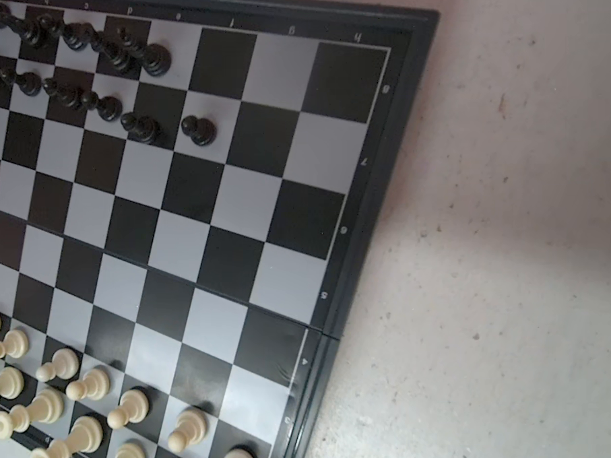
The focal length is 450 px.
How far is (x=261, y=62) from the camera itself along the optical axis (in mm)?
208

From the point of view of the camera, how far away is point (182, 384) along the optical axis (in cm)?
21.4

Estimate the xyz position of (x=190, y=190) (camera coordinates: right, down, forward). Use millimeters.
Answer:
(-56, -17, 213)

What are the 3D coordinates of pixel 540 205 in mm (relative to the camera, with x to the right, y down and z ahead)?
(87, -8, 212)

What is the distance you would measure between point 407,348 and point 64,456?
170mm

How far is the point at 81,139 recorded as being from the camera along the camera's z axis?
0.730 feet

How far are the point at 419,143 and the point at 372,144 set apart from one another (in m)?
0.027

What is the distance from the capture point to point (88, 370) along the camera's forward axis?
0.733 feet

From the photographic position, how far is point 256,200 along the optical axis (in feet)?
0.683

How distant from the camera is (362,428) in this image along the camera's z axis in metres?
0.222

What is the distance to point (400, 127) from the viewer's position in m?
0.198

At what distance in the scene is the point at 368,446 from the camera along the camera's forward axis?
0.222m

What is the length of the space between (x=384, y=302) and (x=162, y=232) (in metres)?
0.108

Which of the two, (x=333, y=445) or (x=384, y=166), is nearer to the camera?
(x=384, y=166)

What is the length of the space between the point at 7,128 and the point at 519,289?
26.5cm

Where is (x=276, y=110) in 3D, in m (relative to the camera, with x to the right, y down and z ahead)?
(-0.015, -0.048, 0.207)

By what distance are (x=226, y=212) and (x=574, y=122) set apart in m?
0.137

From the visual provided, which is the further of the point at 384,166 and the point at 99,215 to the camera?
the point at 99,215

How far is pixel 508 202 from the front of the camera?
213 millimetres

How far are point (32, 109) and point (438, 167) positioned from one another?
0.681ft
